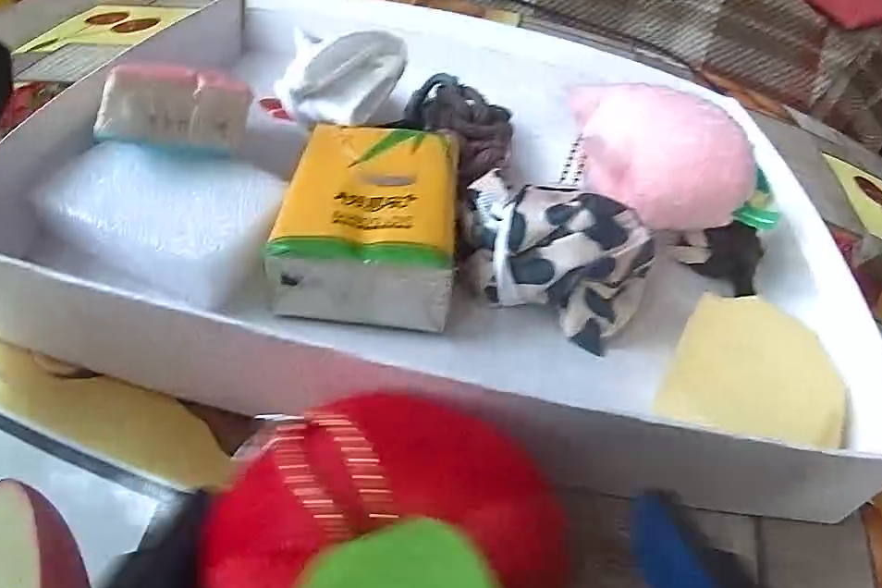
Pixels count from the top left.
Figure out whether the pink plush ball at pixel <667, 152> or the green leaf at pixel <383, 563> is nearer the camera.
the green leaf

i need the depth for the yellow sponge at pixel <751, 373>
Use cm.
14.6 cm

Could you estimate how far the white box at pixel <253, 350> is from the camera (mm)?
115 mm

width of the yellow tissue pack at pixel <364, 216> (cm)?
5.1 cm

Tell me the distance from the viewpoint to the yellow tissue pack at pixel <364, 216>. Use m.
0.156 m

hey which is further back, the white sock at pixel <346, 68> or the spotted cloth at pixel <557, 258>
the white sock

